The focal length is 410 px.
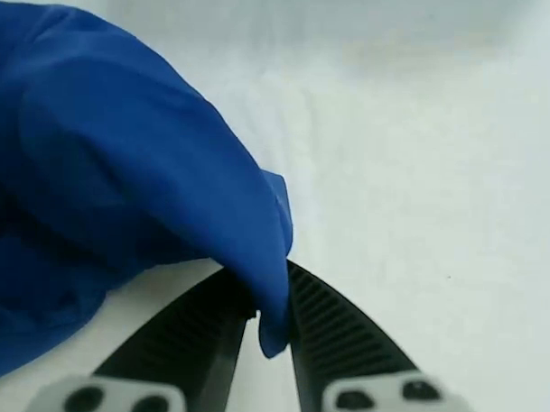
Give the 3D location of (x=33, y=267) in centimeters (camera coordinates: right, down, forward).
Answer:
(-7.8, 2.0, 13.4)

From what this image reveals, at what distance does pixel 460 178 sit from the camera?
15.7 centimetres

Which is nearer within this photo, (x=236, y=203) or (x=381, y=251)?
(x=236, y=203)

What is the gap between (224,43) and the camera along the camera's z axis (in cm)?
15.0

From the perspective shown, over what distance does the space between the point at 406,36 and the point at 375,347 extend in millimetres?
116

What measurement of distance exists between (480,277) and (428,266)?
0.82 inches

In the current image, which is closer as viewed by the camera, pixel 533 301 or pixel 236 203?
pixel 236 203

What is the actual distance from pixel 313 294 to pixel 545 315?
0.354 feet

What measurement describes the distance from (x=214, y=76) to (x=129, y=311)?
0.09 m

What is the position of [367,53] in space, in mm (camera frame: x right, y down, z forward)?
(34, -57, 153)

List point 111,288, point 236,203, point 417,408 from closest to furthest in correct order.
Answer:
point 417,408
point 236,203
point 111,288

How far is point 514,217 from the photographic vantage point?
0.16 metres

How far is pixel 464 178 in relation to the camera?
0.16 m

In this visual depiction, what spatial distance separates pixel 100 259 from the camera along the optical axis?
0.444ft

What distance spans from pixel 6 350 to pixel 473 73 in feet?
0.64

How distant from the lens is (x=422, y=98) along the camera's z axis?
0.15m

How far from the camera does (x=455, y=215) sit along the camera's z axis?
0.517 ft

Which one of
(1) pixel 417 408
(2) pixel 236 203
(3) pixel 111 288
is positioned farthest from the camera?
(3) pixel 111 288

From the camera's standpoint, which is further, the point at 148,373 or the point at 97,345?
the point at 97,345

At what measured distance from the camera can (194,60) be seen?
0.489 feet

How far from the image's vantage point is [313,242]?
15.5 centimetres

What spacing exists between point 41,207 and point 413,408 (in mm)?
118

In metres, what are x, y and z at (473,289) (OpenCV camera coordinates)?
(0.077, 0.033, 0.160)
